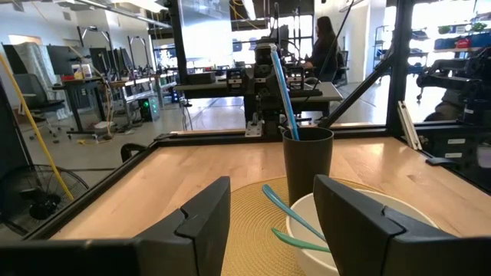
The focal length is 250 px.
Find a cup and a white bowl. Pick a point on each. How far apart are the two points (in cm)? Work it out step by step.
Cup: pixel (308, 152), depth ≈ 35.5 cm
White bowl: pixel (316, 261), depth ≈ 21.6 cm
Offset in the image plane ≈ 9.2 cm
Depth offset = 35.5 − 21.6 = 13.9 cm
Total distance = √(offset in the image plane² + depth offset²) = √(9.2² + 13.9²) = 16.7 cm
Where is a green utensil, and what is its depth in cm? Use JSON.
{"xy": [290, 241], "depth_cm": 23.0}
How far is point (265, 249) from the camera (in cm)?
33.5
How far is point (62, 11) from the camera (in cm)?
455.1
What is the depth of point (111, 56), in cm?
440.8
